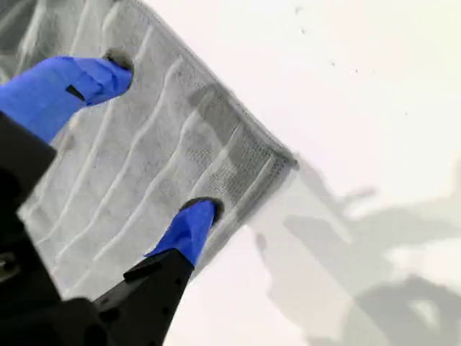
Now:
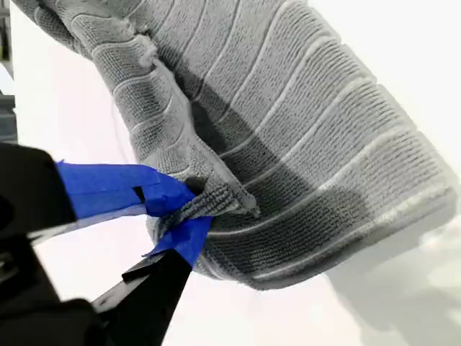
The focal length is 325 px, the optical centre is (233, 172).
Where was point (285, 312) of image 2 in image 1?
out of view
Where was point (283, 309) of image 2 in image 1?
out of view
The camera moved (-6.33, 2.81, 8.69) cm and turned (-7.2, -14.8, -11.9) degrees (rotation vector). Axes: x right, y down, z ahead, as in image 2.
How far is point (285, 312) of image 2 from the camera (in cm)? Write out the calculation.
In image 1: out of view, so can't triangulate
Depth ≈ 20.0 cm
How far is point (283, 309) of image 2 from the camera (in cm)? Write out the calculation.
In image 1: out of view, so can't triangulate
Depth ≈ 20.1 cm
